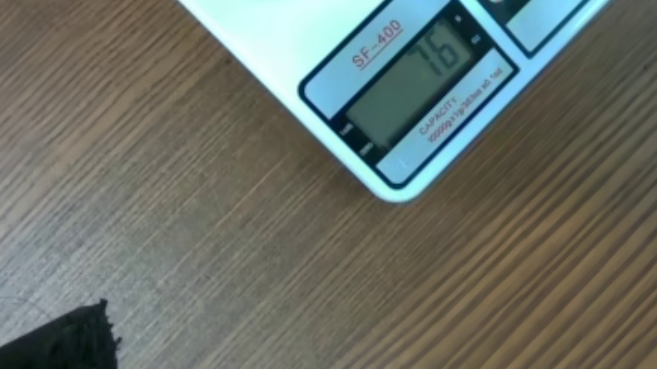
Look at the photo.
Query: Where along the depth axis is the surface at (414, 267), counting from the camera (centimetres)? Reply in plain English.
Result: Close to 25.1cm.
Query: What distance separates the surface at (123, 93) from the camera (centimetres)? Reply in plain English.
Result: 24.2cm or so.
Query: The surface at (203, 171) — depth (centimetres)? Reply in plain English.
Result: Somewhere near 24.5cm.
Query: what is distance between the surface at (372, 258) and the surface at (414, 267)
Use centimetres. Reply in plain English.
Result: Roughly 1.8cm in a straight line.
